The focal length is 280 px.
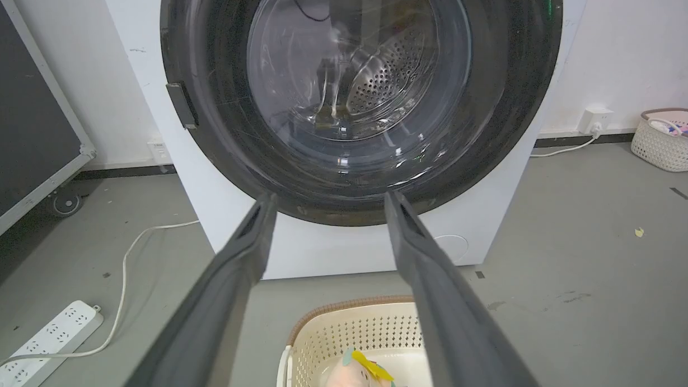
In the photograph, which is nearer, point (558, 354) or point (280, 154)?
point (280, 154)

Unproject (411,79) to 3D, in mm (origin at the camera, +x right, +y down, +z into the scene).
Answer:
(105, -179, 426)

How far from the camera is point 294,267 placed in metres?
0.617

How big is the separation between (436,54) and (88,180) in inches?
55.71

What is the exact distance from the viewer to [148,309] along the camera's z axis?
62.9 centimetres

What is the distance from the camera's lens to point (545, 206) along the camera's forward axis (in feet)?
2.764

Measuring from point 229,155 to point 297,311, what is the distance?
0.387m

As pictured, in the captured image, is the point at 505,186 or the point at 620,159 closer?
the point at 505,186

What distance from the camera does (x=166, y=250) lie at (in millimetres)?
770

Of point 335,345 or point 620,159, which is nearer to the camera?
point 335,345

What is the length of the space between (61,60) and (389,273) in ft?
3.899

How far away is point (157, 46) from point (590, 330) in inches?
35.74

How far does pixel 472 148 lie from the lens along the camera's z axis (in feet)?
1.321

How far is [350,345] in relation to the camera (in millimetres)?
512

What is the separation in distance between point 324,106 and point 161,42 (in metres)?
0.230

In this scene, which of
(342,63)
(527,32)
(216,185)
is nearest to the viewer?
(527,32)

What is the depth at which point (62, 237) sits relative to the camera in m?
0.833

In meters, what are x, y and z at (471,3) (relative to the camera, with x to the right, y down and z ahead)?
(0.157, -0.235, 0.327)

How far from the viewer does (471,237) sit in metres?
0.594

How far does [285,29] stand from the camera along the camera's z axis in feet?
1.161

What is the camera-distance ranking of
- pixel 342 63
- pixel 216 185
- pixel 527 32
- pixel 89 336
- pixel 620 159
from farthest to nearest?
pixel 620 159 → pixel 89 336 → pixel 216 185 → pixel 342 63 → pixel 527 32

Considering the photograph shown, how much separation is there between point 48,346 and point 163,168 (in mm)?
686

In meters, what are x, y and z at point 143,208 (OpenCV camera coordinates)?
(-0.703, 0.054, 0.923)
